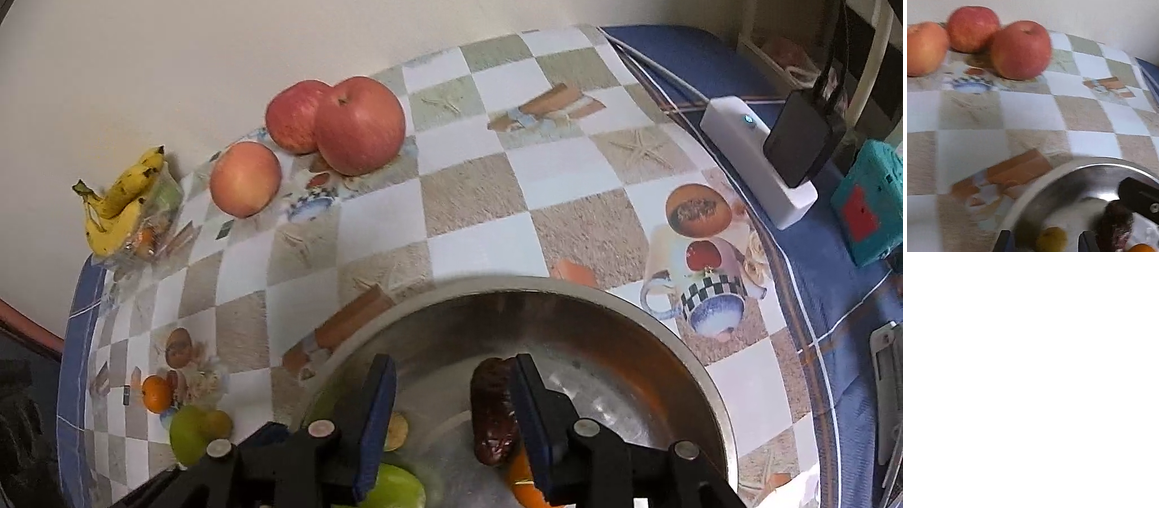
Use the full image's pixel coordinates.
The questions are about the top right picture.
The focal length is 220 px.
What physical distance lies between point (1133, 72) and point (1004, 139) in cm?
32.0

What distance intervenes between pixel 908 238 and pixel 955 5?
1.203ft

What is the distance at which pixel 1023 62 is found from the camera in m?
0.256

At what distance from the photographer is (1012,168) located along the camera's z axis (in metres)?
0.199

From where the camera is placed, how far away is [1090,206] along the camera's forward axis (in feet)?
0.649

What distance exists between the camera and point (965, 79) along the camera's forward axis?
10.41 inches

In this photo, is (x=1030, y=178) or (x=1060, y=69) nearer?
(x=1030, y=178)

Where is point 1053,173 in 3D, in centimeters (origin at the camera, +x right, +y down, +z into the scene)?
(1.7, 3.9, 17.4)

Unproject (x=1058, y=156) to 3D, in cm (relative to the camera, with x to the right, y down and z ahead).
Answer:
(2.5, 3.0, 21.9)

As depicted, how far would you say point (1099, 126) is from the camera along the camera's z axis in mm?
262

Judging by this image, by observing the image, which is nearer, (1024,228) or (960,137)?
(1024,228)

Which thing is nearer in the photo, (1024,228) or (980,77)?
(1024,228)

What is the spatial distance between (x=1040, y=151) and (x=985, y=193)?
0.070 meters

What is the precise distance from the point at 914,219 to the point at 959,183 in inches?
2.02

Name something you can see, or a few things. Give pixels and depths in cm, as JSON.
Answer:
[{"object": "dark date", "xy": [1117, 227], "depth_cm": 16.7}, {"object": "steel bowl", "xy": [1076, 166], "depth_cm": 18.5}]

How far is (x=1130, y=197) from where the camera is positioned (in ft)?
0.399

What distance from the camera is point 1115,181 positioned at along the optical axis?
8.07 inches

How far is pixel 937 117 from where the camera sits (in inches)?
8.36
